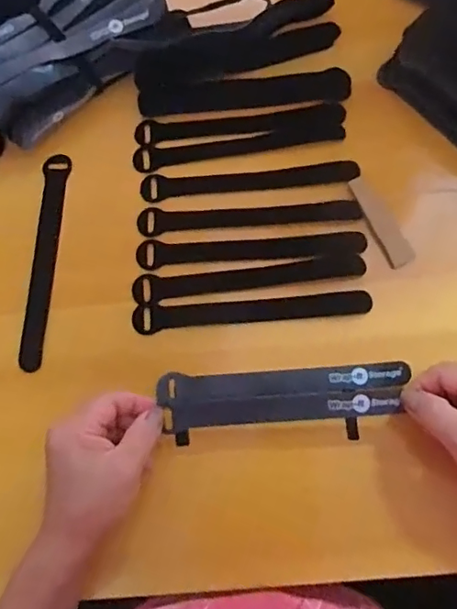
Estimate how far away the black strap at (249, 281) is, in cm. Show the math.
Opposite edges: (132, 291), (365, 266)
Actual size: about 20.3 cm
Apparent size = sqrt((365 - 132)^2 + (291 - 266)^2) = 234 px
Focal length: about 550 px
Distance = focal length * actual size / apparent size = 550 * 20.3 / 234 = 47.7 cm
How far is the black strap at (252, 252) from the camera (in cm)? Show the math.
Opposite edges: (135, 255), (366, 245)
Actual size: about 20.2 cm
Apparent size = sqrt((366 - 135)^2 + (255 - 245)^2) = 231 px
Distance = focal length * actual size / apparent size = 550 * 20.2 / 231 = 48.1 cm
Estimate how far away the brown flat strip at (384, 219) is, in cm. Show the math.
Opposite edges: (356, 178), (405, 265)
Actual size: about 8.8 cm
Apparent size = sqrt((405 - 356)^2 + (265 - 178)^2) = 100 px
Distance = focal length * actual size / apparent size = 550 * 8.8 / 100 = 48.4 cm
